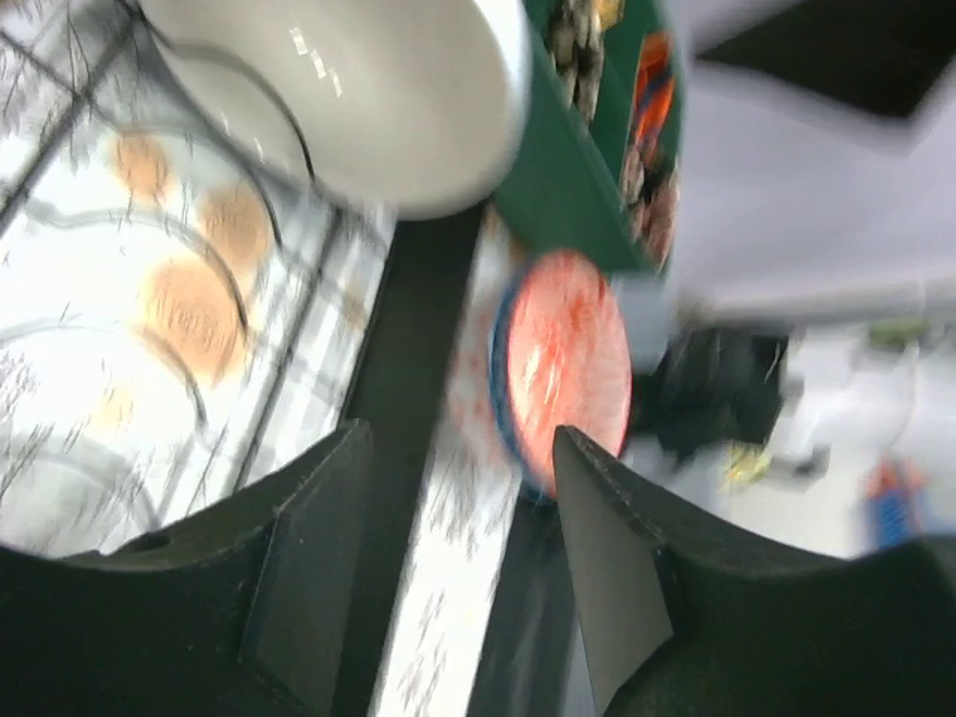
**Is the white bowl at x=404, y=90 on the left or right of the gripper as seen in the photo?**
Hmm, left.

**Say whether the green tray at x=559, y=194 is left of the gripper. Yes or no?**
no

**Is the gripper going to be short of the white bowl even after moving 9.3 in in the direction it points? Yes or no?**
no

**fingertips to the green tray, forward component along the gripper's pointing direction only?**
Around 8.6 in forward.

